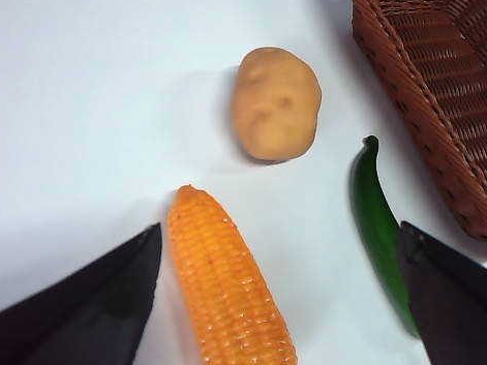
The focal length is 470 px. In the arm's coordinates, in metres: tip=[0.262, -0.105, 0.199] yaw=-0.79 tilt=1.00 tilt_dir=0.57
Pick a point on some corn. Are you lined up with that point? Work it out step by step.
Corn: pixel (232, 293)
Going straight down, the gripper lands at: (195, 342)
Offset right in the picture ≈ 0.014 m
Offset up in the picture ≈ 0.021 m
Picture right, in the arm's axes = (cos(yaw), sin(yaw)) = (cos(-0.79), sin(-0.79)) = (0.704, -0.710)
Picture up, in the arm's axes = (-sin(yaw), cos(yaw)) = (0.710, 0.704)
Move = offset right · picture right + offset up · picture up = 0.014 · (0.704, -0.710) + 0.021 · (0.710, 0.704) = (0.025, 0.005) m
Goal = tip + move = (0.262, -0.105) + (0.025, 0.005) = (0.287, -0.100) m
Length of the move = √(0.025² + 0.005²) = 0.025 m
Lined up (within 0.02 m)? 0.025 ≥ 0.02, so no
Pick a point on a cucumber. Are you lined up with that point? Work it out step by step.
Cucumber: pixel (381, 231)
Going straight down, the gripper lands at: (195, 342)
Offset right in the picture ≈ 0.125 m
Offset up in the picture ≈ 0.085 m
Picture right, in the arm's axes = (cos(yaw), sin(yaw)) = (cos(-0.79), sin(-0.79)) = (0.704, -0.710)
Picture up, in the arm's axes = (-sin(yaw), cos(yaw)) = (0.710, 0.704)
Move = offset right · picture right + offset up · picture up = 0.125 · (0.704, -0.710) + 0.085 · (0.710, 0.704) = (0.148, -0.029) m
Goal = tip + move = (0.262, -0.105) + (0.148, -0.029) = (0.410, -0.134) m
Length of the move = √(0.148² + (-0.029)²) = 0.151 m
Lined up (within 0.02 m)? 0.151 ≥ 0.02, so no
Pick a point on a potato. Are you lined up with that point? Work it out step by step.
Potato: pixel (274, 102)
Going straight down, the gripper lands at: (195, 342)
Offset right in the picture ≈ 0.033 m
Offset up in the picture ≈ 0.144 m
Picture right, in the arm's axes = (cos(yaw), sin(yaw)) = (cos(-0.79), sin(-0.79)) = (0.704, -0.710)
Picture up, in the arm's axes = (-sin(yaw), cos(yaw)) = (0.710, 0.704)
Move = offset right · picture right + offset up · picture up = 0.033 · (0.704, -0.710) + 0.144 · (0.710, 0.704) = (0.125, 0.078) m
Goal = tip + move = (0.262, -0.105) + (0.125, 0.078) = (0.387, -0.027) m
Length of the move = √(0.125² + 0.078²) = 0.147 m
Lined up (within 0.02 m)? 0.147 ≥ 0.02, so no
